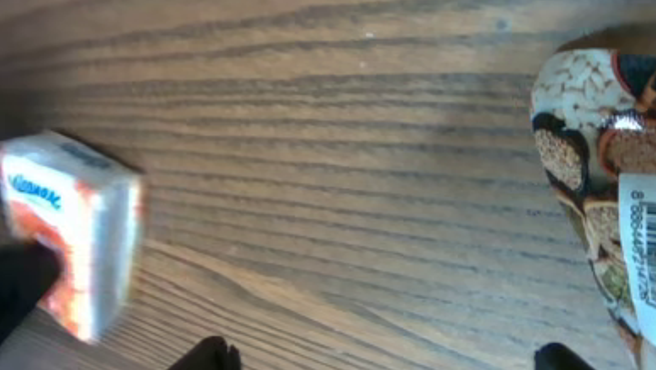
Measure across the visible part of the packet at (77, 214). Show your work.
Actual size ~ 8.6 cm
Opposite edges: (59, 135), (104, 330)
Size in the image = sqrt((104 - 59)**2 + (330 - 135)**2) = 200 px
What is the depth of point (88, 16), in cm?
20.3
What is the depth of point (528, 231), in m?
0.161
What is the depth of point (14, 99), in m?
0.235
